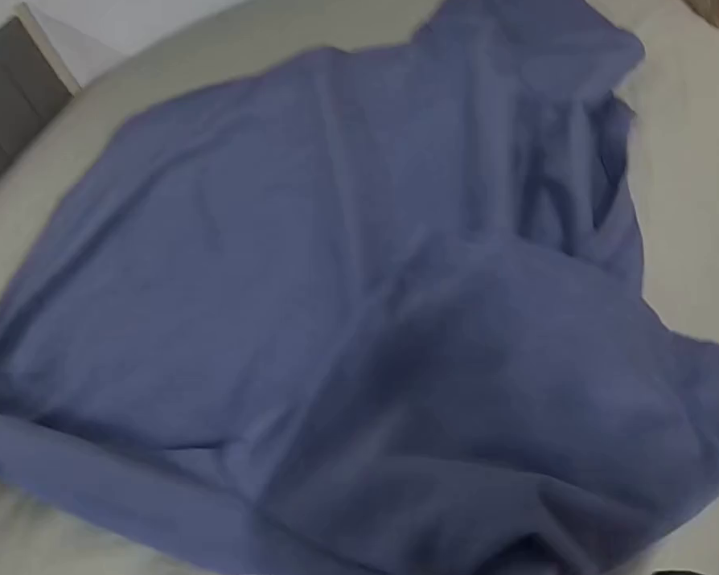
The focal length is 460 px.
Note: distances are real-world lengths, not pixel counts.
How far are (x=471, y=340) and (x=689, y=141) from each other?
207 mm

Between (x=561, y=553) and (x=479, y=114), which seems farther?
(x=479, y=114)

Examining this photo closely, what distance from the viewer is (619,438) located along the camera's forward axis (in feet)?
0.431

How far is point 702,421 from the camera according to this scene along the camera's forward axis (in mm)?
128

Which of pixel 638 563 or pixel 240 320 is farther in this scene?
pixel 240 320

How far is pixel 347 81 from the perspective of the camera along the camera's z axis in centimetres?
39.1

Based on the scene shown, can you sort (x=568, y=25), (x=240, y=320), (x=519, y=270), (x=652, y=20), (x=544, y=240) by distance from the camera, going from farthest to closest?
(x=652, y=20), (x=568, y=25), (x=240, y=320), (x=544, y=240), (x=519, y=270)

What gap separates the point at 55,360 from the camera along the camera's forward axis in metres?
0.293

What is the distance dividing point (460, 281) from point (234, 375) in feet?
0.386

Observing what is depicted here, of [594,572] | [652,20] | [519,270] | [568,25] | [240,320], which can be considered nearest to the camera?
[594,572]

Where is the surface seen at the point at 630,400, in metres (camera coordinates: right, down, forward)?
(0.093, 0.037, 0.134)

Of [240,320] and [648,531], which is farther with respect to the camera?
[240,320]

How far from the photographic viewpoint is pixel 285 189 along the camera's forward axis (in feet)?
0.979

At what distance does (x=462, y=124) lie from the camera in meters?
0.276

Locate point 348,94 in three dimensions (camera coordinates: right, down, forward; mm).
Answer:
(-14, -159, 364)

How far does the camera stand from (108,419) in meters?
0.238

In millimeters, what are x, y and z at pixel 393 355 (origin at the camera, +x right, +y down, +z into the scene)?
(13, 27, 181)

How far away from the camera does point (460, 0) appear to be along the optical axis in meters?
0.375

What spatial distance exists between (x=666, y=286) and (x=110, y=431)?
297mm

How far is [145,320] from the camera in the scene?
0.276 meters

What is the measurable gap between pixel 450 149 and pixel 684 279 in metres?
0.149

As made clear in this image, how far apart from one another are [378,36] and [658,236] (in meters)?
0.384

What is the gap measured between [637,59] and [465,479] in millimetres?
327
